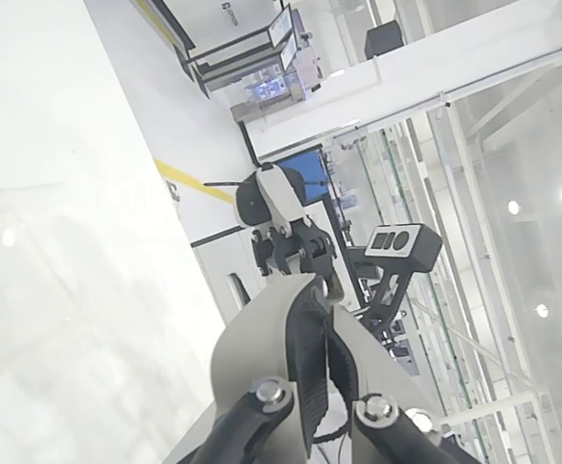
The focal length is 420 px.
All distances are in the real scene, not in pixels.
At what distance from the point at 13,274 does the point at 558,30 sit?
4.058 m

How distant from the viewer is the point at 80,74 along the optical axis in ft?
1.603

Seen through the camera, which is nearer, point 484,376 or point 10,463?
point 10,463

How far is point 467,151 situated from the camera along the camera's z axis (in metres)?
4.935

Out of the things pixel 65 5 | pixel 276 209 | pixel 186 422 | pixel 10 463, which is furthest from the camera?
pixel 65 5

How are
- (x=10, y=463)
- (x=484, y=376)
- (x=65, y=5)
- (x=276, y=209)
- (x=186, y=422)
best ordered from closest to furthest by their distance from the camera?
1. (x=10, y=463)
2. (x=276, y=209)
3. (x=186, y=422)
4. (x=65, y=5)
5. (x=484, y=376)

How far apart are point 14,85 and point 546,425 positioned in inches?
226.45

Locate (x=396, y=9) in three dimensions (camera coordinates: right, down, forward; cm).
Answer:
(136.3, -251.8, 494.9)

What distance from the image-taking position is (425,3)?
486.6 centimetres

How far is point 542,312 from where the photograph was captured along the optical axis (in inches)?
164.18

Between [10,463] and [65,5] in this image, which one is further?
[65,5]

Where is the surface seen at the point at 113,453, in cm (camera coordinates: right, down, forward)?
(-12.0, 15.8, 26.9)

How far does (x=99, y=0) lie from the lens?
2.248 m

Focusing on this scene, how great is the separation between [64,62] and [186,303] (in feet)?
0.903

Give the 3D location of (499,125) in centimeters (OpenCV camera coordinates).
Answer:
(244.9, -117.3, 444.6)

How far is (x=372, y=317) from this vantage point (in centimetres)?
32.4

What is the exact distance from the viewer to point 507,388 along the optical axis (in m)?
4.461

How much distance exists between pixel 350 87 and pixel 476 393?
3.991 metres

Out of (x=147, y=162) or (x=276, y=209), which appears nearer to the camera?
(x=276, y=209)

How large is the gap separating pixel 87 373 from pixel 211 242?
79.8 centimetres

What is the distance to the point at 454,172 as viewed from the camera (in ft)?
16.396

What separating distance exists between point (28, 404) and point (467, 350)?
5426 mm

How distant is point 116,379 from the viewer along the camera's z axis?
31.1 cm
